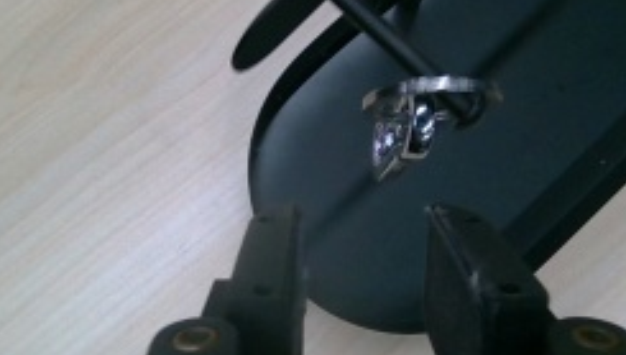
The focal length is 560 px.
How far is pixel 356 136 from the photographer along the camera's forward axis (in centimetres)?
29.2

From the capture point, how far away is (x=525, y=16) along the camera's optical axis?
0.305m

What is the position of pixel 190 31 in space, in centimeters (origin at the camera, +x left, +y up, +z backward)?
(6.5, 7.6, -29.8)

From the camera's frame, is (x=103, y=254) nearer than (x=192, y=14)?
Yes

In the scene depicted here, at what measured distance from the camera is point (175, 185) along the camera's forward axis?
28.6 cm

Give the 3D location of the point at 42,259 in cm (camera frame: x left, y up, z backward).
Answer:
(13.7, -4.1, -27.7)

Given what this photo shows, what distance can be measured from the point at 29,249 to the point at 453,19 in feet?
0.824

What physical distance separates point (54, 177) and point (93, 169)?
2.0cm

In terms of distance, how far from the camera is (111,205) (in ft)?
0.928

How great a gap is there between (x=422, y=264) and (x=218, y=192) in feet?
0.367

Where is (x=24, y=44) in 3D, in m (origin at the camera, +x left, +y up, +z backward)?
(0.151, 0.069, -0.293)

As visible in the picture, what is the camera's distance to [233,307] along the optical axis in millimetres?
75

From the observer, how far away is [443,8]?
30.3 centimetres

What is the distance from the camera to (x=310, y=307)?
0.917 ft

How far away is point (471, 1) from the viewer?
305mm

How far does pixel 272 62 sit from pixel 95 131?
0.322 ft

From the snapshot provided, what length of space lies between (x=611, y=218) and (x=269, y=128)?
0.188 meters

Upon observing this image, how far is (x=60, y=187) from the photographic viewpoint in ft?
0.928

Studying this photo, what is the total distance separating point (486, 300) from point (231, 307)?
0.114ft
